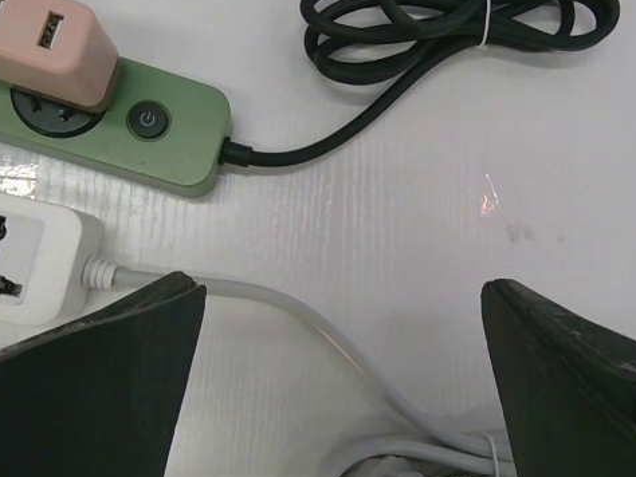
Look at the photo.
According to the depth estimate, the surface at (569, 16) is 279 millimeters from the camera.
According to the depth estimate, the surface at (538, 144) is 277 millimeters from the camera.
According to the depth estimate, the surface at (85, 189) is 241 millimeters from the camera.
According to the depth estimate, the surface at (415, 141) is 266 millimeters from the camera.
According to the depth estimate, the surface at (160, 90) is 220 millimeters from the camera.
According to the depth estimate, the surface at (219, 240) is 248 millimeters from the camera.
